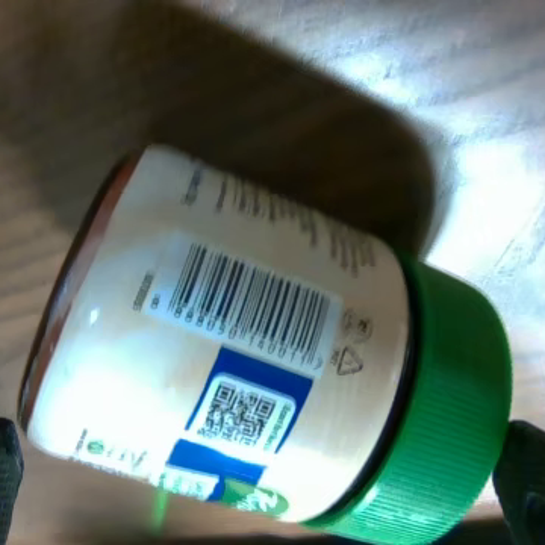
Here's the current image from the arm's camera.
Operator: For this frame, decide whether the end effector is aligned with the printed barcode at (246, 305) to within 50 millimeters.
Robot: yep
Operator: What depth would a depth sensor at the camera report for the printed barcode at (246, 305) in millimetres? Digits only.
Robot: 82
